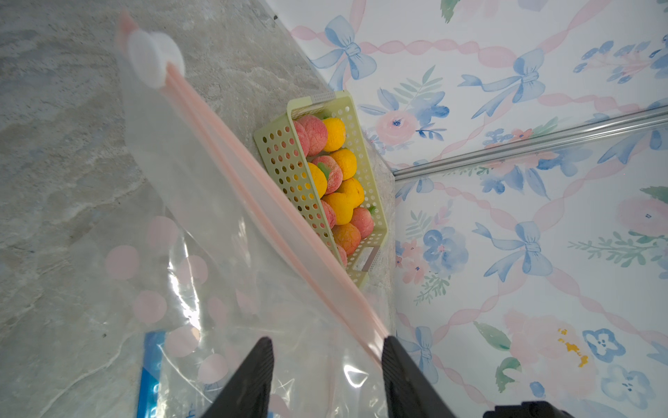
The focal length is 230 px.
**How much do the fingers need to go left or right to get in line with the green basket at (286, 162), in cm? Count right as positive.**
-6.0

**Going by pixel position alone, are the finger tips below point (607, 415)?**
no

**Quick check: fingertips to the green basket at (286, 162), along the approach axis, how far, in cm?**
26.0

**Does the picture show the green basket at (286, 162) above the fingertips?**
yes

